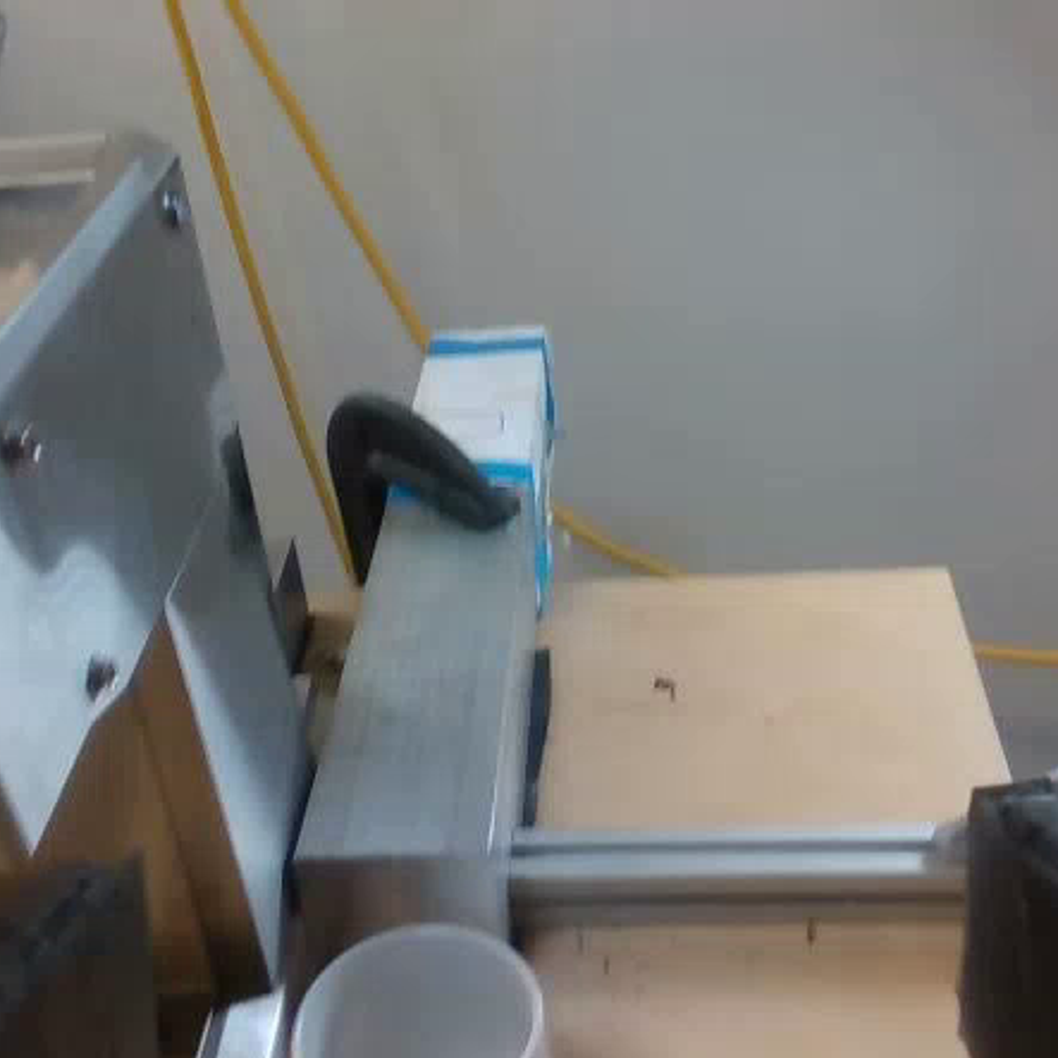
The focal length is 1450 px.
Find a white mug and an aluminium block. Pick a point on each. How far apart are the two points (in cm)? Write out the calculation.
White mug: pixel (421, 1032), depth ~ 50.7 cm
Aluminium block: pixel (423, 693), depth ~ 62.8 cm
Offset across the image ~ 11.0 cm
Depth offset = 62.8 - 50.7 = 12.1 cm
Total distance = sqrt(offset across the image**2 + depth offset**2) = sqrt(11.0**2 + 12.1**2) = 16.4 cm
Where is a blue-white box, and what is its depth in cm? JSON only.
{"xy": [495, 407], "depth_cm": 84.7}
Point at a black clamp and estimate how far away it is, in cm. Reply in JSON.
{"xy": [414, 454], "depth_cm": 75.7}
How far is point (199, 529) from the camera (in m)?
0.479
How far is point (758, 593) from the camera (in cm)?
80.7
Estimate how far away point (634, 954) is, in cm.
60.1
